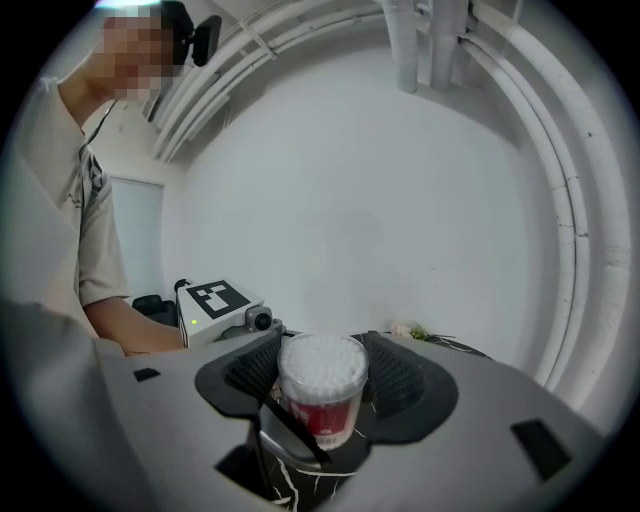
Straight-line distance, the surface at 421,140 to the surface at 439,272: 0.64 m.
Taking depth into account, the surface at 418,254 and the surface at 228,241 are 1.35 m apart.
The camera sees the surface at 449,221 at a depth of 0.54 m.
In this image, the depth of the surface at 391,265 is roughly 0.66 m.
From the lens, the surface at 439,272 is about 0.57 m away.
The distance of the surface at 457,302 from the surface at 449,221 is about 0.37 m.
